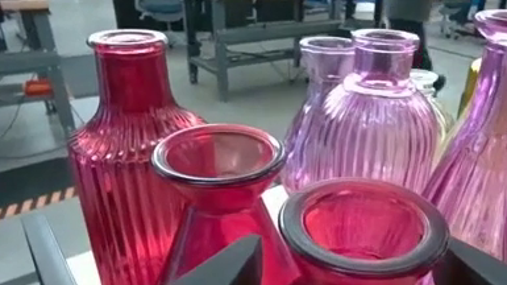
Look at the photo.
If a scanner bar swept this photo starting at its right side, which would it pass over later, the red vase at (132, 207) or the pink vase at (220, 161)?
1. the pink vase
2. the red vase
2
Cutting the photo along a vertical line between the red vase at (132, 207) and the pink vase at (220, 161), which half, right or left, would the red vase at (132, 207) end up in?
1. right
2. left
2
